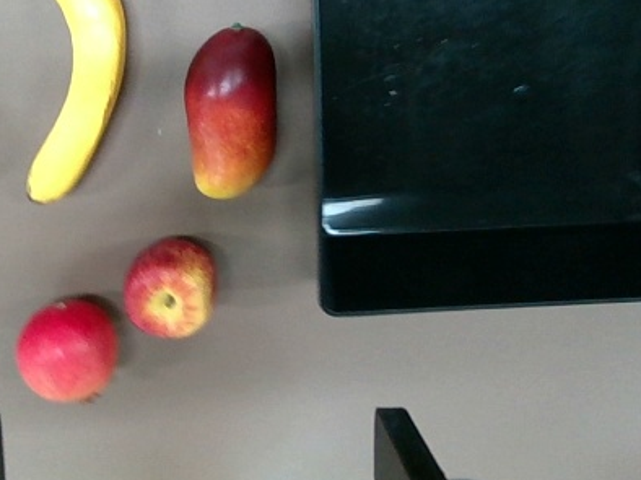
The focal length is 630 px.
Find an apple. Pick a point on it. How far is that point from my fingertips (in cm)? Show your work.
Where the fingertips would meet: at (193, 424), depth ≈ 16.4 cm
Apple: at (170, 285), depth ≈ 45.5 cm
Ahead = object depth - fingertip depth = 45.5 - 16.4 = 29.1 cm
Right of the fingertips ≈ -3.5 cm
Down from the fingertips ≈ 0.9 cm
Straight-line distance = sqrt(ahead^2 + right^2 + down^2) = sqrt(29.1^2 + (-3.5)^2 + 0.9^2) = 29.3 cm
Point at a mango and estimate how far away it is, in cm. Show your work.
Pixel: (231, 111)
Opposite edges: (228, 28), (234, 196)
Size in the image = sqrt((234 - 228)^2 + (196 - 28)^2) = 168 px
Real size ≈ 11.4 cm
Depth = focal length * real size / size in the image = 630 * 11.4 / 168 = 42.8 cm
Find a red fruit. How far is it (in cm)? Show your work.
Pixel: (67, 347)
Opposite edges: (17, 358), (118, 343)
Size in the image = sqrt((118 - 17)^2 + (358 - 343)^2) = 102 px
Real size ≈ 7.8 cm
Depth = focal length * real size / size in the image = 630 * 7.8 / 102 = 48.2 cm
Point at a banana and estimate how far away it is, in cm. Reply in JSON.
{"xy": [77, 65], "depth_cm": 42.4}
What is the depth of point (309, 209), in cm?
49.7
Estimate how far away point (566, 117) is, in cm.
46.7
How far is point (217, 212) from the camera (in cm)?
49.9
